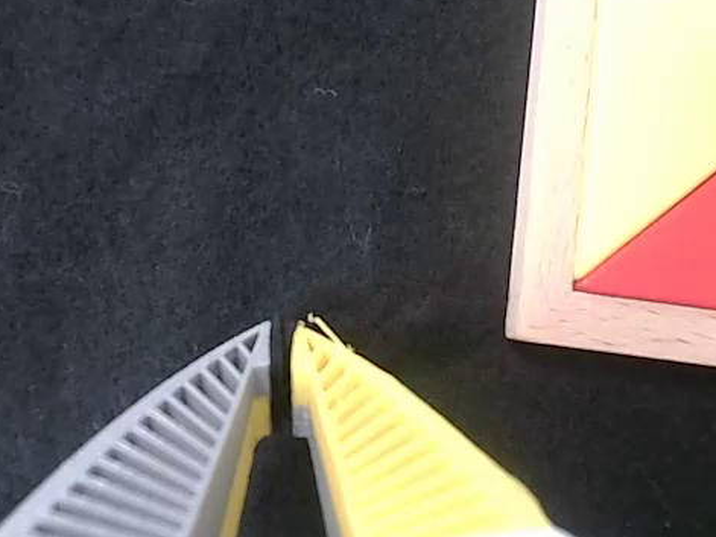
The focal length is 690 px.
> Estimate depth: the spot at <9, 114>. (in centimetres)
About 13.5 centimetres
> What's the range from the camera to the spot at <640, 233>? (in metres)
About 0.136 metres
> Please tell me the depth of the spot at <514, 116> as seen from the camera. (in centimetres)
About 13.8 centimetres
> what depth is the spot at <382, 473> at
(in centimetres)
About 9.5 centimetres
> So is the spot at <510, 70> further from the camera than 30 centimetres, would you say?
Nope
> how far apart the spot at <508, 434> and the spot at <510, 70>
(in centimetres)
About 7.1 centimetres
